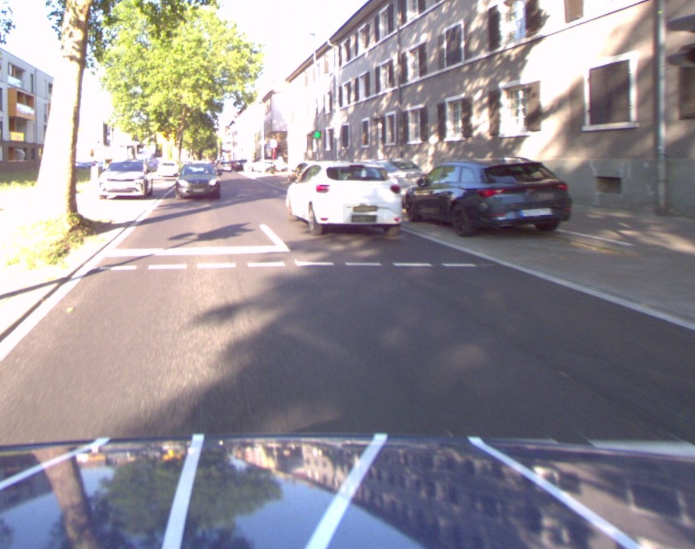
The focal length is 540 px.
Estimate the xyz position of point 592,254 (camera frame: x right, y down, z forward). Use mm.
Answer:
(3693, -428, 10095)

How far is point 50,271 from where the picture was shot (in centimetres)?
713

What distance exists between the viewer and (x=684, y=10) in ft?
40.2

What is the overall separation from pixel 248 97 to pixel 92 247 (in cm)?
4684

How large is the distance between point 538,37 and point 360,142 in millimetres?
17859

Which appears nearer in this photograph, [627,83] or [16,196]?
[627,83]

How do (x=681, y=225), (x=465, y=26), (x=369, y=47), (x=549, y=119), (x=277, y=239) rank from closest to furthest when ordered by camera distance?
(x=277, y=239)
(x=681, y=225)
(x=549, y=119)
(x=465, y=26)
(x=369, y=47)

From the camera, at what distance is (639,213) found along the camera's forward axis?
14233mm

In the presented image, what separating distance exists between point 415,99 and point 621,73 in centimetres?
1211

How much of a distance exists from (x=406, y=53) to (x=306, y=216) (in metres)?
17.5

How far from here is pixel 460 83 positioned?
21188 millimetres

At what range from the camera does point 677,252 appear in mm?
10178

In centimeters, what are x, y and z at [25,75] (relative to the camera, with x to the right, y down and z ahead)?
(-3561, -2149, 5096)

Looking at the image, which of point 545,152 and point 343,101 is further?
point 343,101

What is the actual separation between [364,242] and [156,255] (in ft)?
13.9

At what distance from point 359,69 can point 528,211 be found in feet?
82.6

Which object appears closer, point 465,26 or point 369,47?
point 465,26

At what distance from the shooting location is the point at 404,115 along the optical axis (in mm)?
26702

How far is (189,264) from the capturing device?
8330mm

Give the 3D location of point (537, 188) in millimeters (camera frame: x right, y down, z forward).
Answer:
(3076, -1542, 10313)

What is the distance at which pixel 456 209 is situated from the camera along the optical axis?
1157cm

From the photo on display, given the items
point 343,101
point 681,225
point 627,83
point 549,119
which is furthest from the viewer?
point 343,101

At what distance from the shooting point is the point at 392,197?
995 centimetres
